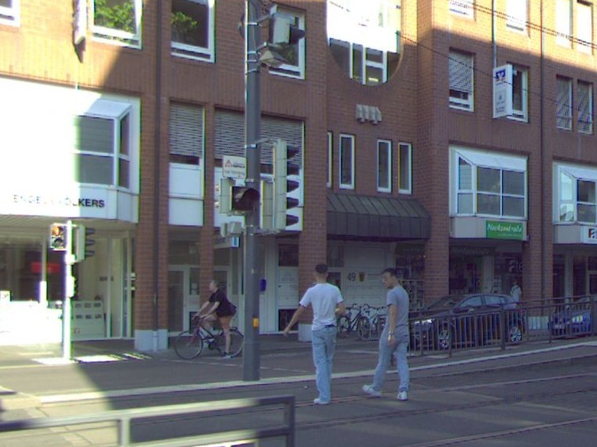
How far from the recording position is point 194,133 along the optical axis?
22704mm

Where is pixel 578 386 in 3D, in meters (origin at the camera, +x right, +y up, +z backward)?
(3.97, -2.23, -10.34)

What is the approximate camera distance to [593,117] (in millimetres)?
30561

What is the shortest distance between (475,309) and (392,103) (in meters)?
12.9

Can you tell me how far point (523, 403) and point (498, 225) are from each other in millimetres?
18380

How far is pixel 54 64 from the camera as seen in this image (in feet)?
68.4

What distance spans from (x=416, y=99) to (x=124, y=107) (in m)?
10.2

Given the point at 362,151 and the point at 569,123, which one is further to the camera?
the point at 569,123

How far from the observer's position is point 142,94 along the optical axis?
2184 cm

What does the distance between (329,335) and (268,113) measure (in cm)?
1449

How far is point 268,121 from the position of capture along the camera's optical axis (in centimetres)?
2382

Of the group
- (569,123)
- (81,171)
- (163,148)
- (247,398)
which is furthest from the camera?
(569,123)

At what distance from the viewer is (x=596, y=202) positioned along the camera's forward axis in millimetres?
30676

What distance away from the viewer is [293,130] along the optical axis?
79.3 ft

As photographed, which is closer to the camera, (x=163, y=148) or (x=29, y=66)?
(x=29, y=66)

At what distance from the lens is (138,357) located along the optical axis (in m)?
19.0

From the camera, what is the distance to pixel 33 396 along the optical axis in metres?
10.2

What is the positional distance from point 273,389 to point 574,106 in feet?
78.9

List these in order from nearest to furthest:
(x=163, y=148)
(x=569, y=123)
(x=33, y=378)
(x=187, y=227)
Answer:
(x=33, y=378), (x=163, y=148), (x=187, y=227), (x=569, y=123)

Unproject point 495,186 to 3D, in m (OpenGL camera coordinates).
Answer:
(7.05, 1.32, -26.94)

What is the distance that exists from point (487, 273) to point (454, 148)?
22.8 feet

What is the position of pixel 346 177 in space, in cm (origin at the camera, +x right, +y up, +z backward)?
(168, 150, -2632)

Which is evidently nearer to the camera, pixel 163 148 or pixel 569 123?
pixel 163 148
